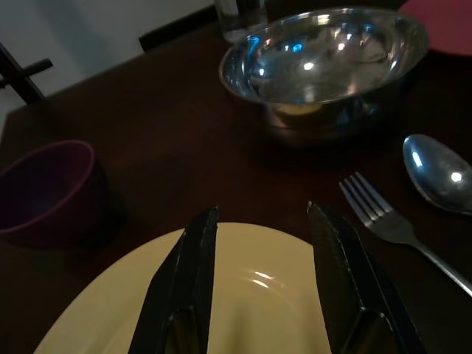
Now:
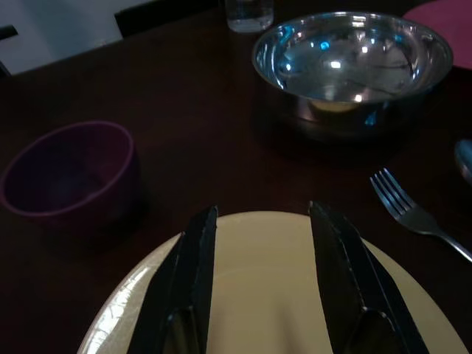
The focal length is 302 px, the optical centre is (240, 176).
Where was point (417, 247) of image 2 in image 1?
[386, 257]
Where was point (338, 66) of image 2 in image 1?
[312, 66]
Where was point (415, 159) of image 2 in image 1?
[394, 158]
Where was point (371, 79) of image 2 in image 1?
[347, 76]
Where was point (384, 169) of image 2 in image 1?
[356, 172]
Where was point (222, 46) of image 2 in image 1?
[213, 61]
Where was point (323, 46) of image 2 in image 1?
[295, 49]
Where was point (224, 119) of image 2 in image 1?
[204, 133]
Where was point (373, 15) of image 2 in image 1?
[345, 10]
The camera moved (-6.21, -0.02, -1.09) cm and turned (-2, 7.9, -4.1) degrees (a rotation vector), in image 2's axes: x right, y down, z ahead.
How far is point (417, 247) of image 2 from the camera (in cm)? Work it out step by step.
Match in image 1: (386, 257)
Lens distortion: small
Without the rotation = (386, 257) rotated by (2, -7.9, 4.1) degrees = (331, 250)
Parallax in x = 331 - 417 = -86 px
Pixels from centre = 331 - 240 = 91 px
Depth = (focal length * move right - pixels from centre * move ahead) / parallax = (302 * (-6.21) - 91 * (-1.09)) / (-86) = (-1875.42 - (-99.19)) / (-86) = -1776.23 / (-86) = 20.7 cm
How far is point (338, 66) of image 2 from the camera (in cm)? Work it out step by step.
Match in image 1: (312, 66)
Lens distortion: small
Without the rotation = (312, 66) rotated by (2, -7.9, 4.1) degrees = (278, 61)
Parallax in x = 278 - 338 = -60 px
Pixels from centre = 278 - 240 = 38 px
Depth = (focal length * move right - pixels from centre * move ahead) / parallax = (302 * (-6.21) - 38 * (-1.09)) / (-60) = (-1875.42 - (-41.42)) / (-60) = -1834 / (-60) = 30.6 cm
